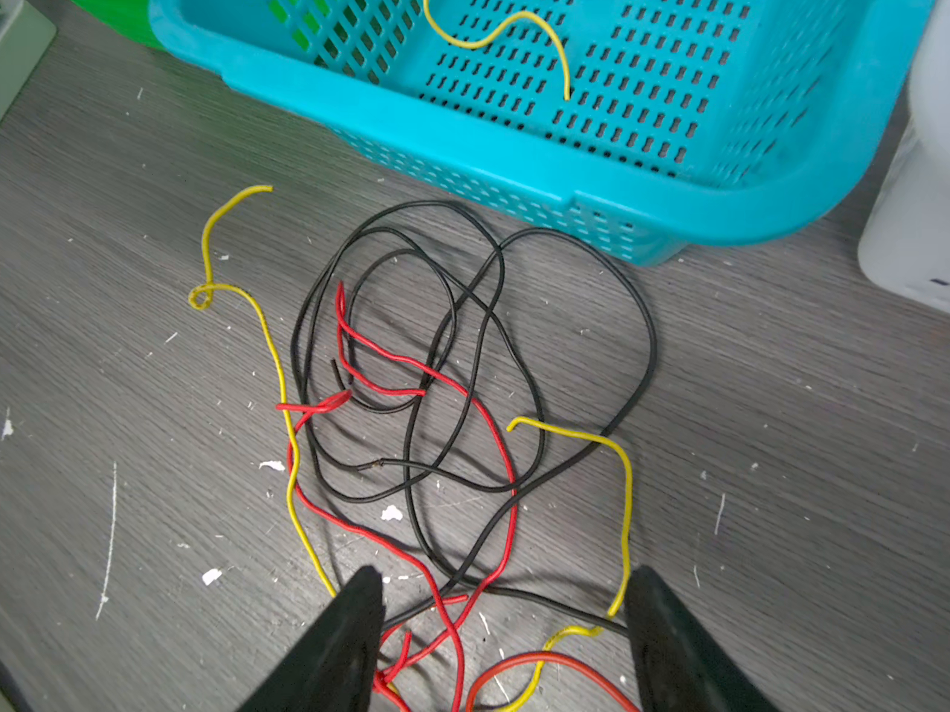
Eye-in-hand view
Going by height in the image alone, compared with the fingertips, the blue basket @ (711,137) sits higher.
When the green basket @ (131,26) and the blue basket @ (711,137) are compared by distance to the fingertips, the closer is the blue basket.
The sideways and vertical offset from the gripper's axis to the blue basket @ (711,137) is 9.9 centimeters right and 8.8 centimeters up.
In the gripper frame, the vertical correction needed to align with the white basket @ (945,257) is 5.5 centimeters up.
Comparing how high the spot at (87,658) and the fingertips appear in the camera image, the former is lower.
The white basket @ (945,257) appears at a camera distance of 13.3 centimeters.
